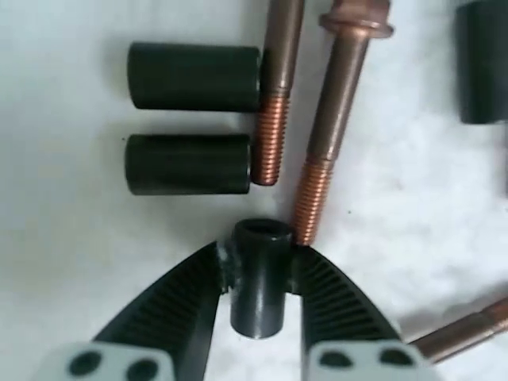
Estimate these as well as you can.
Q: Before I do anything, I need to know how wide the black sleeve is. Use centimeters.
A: 2.1
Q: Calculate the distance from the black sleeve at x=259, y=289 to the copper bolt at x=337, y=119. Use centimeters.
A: 5.4
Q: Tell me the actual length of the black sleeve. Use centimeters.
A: 3.6
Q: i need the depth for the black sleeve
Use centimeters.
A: 10.4
